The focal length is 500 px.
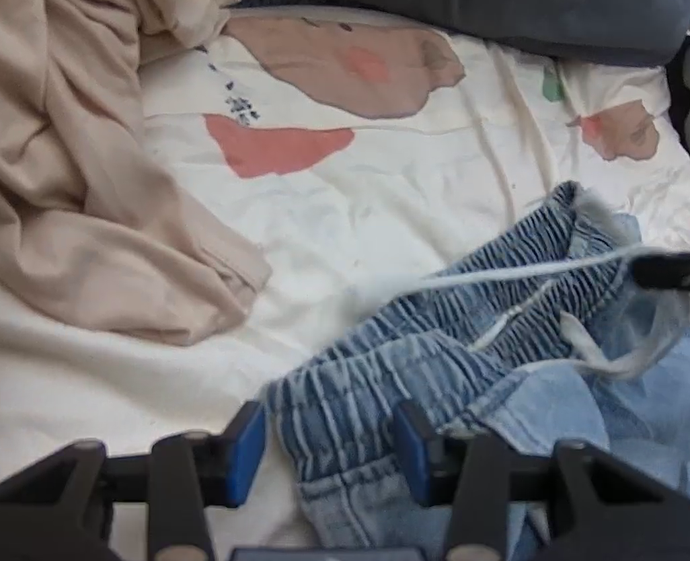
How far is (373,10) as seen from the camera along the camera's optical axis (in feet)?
1.144

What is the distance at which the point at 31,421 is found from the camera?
13.2 cm

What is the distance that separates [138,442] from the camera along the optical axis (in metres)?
0.150

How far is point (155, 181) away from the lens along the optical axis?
16.7cm

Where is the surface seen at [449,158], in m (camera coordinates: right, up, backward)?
(0.066, 0.077, -0.305)

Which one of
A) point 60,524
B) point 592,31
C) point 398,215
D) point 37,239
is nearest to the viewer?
point 60,524

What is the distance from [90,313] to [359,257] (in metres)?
0.129

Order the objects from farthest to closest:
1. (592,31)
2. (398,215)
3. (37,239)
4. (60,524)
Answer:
(592,31) → (398,215) → (37,239) → (60,524)

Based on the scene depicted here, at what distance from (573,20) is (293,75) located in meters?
0.300

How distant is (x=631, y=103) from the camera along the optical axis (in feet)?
1.500

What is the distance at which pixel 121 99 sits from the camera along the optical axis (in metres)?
0.165

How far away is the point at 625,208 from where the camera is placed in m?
0.406

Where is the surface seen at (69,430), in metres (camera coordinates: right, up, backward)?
(-0.089, -0.048, -0.138)

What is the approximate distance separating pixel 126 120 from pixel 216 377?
0.327ft

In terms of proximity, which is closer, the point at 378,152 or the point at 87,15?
the point at 87,15

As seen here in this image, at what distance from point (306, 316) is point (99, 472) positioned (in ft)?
0.418

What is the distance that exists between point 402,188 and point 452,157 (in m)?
0.057

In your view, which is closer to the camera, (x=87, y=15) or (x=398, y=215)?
(x=87, y=15)

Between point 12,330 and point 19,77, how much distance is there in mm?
81

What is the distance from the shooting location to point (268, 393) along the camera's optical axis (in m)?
0.177

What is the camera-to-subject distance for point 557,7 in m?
0.368

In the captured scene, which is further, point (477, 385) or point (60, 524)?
point (477, 385)

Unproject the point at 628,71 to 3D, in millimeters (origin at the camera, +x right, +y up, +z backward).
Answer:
(317, 235, -456)
